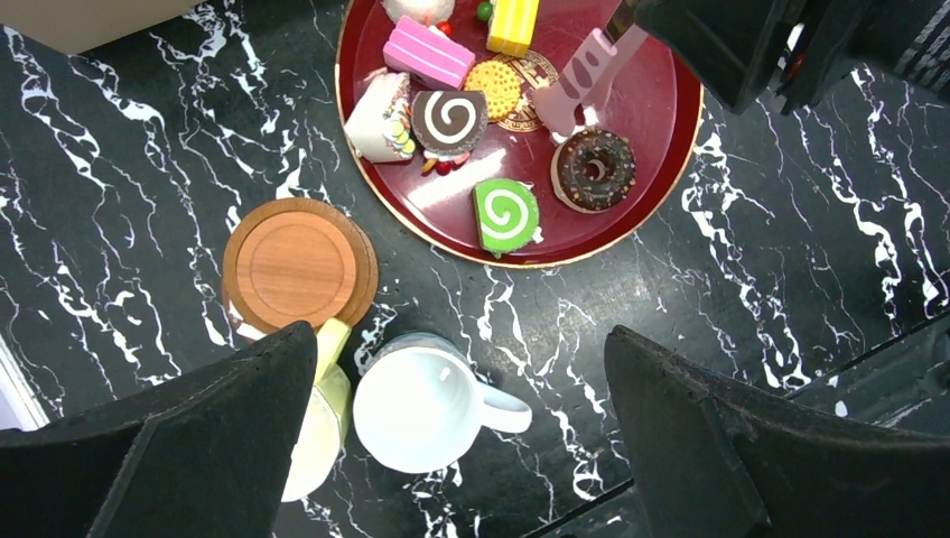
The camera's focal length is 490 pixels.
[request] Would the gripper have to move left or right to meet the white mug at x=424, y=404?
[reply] left
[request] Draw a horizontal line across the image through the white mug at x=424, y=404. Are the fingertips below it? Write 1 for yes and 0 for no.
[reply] 0
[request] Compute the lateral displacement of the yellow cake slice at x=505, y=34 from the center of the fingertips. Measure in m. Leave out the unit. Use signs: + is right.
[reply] +0.033
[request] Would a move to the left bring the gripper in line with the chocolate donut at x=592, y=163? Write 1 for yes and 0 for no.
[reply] 0
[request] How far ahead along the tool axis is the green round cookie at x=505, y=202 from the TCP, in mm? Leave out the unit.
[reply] 203
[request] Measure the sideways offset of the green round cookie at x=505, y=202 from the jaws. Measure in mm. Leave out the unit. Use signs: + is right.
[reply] +33
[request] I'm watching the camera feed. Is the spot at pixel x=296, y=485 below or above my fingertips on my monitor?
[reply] below
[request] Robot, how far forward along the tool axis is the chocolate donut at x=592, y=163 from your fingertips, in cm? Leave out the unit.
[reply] 24.3
